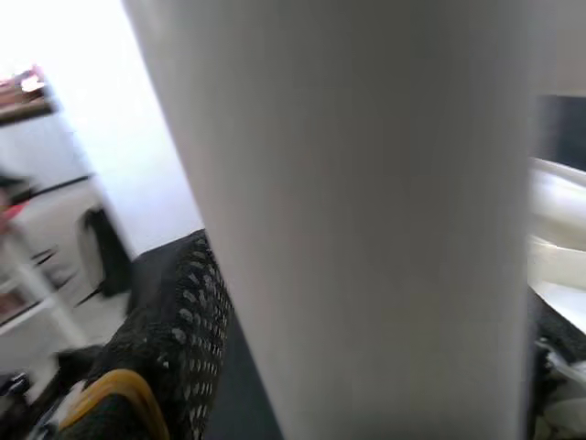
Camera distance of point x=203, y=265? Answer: Around 7.3 centimeters.
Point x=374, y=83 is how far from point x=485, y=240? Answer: Around 2.9 centimeters.
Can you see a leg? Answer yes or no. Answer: Yes.
